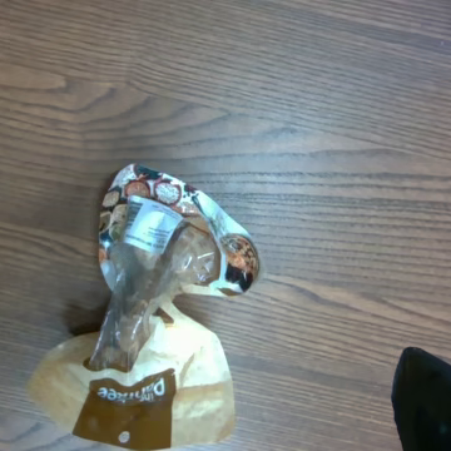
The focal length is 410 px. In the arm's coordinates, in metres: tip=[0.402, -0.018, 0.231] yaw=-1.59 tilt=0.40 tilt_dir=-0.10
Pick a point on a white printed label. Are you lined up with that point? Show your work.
White printed label: at (152, 223)
Going straight down, the gripper lands at: (162, 259)
Error right in the image ≈ -0.007 m
Error up in the image ≈ 0.025 m
Image right, in the arm's axes = (cos(yaw), sin(yaw)) = (cos(-1.59), sin(-1.59)) = (-0.019, -1.000)
Image up, in the arm's axes = (-sin(yaw), cos(yaw)) = (1.000, -0.019)
Move = error right × image right + error up × image up = -0.007 × (-0.019, -1.000) + 0.025 × (1.000, -0.019) = (0.025, 0.007) m
New position = tip + move = (0.402, -0.018) + (0.025, 0.007) = (0.427, -0.011) m
Distance to move = √(0.025² + 0.007²) = 0.026 m
Lined up (within 0.02 m)? 0.026 ≥ 0.02, so no
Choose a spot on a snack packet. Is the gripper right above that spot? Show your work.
Snack packet: at (129, 383)
Going straight down, the gripper lands at: (162, 259)
Error right in the image ≈ -0.022 m
Error up in the image ≈ -0.088 m
Image right, in the arm's axes = (cos(yaw), sin(yaw)) = (cos(-1.59), sin(-1.59)) = (-0.019, -1.000)
Image up, in the arm's axes = (-sin(yaw), cos(yaw)) = (1.000, -0.019)
Move = error right × image right + error up × image up = -0.022 × (-0.019, -1.000) + (-0.088) × (1.000, -0.019) = (-0.088, 0.024) m
New position = tip + move = (0.402, -0.018) + (-0.088, 0.024) = (0.314, 0.006) m
Distance to move = √((-0.088)² + 0.024²) = 0.091 m
Lined up (within 0.02 m)? 0.091 ≥ 0.02, so no
